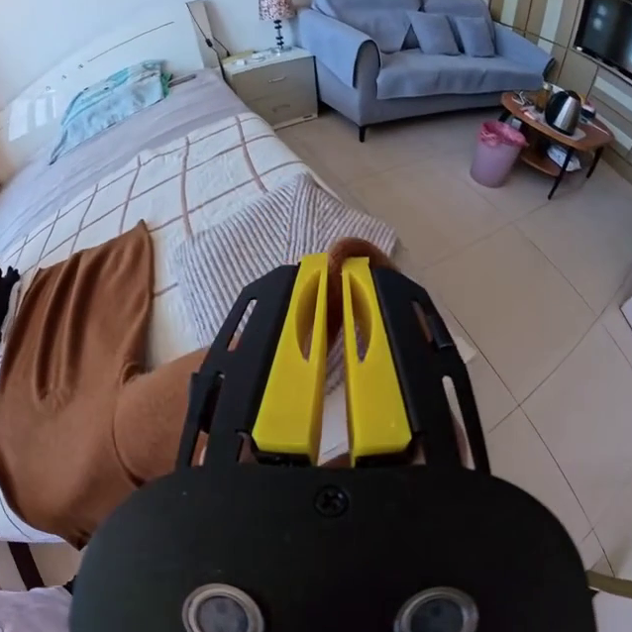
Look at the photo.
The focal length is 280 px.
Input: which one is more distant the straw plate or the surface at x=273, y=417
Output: I can't find the straw plate in this picture.
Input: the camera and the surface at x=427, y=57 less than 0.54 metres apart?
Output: No
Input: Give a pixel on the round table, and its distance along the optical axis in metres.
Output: x=555, y=140, 0.954 metres
